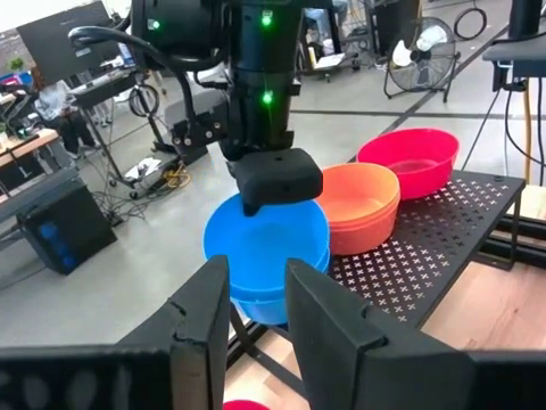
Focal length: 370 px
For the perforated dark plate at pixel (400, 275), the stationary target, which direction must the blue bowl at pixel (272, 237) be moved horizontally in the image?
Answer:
right
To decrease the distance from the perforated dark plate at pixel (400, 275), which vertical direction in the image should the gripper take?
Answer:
down
